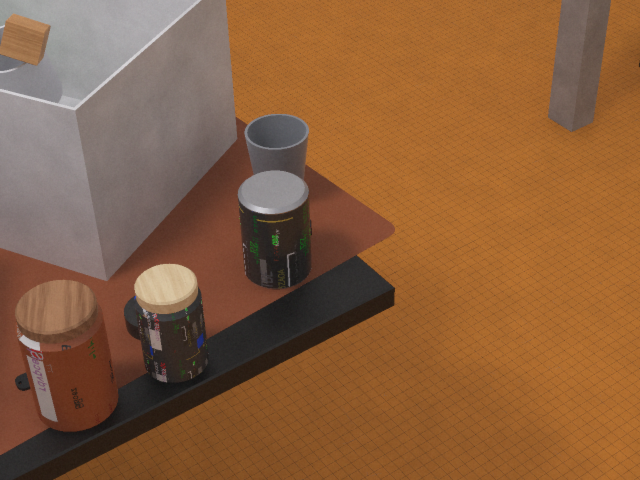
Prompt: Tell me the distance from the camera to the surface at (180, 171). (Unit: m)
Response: 1.35

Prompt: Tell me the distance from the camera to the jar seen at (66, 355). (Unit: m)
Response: 1.02

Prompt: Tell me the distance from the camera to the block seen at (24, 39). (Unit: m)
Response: 1.29

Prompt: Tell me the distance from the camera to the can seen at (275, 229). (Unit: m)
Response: 1.18

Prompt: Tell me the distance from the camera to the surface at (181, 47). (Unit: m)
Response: 1.28

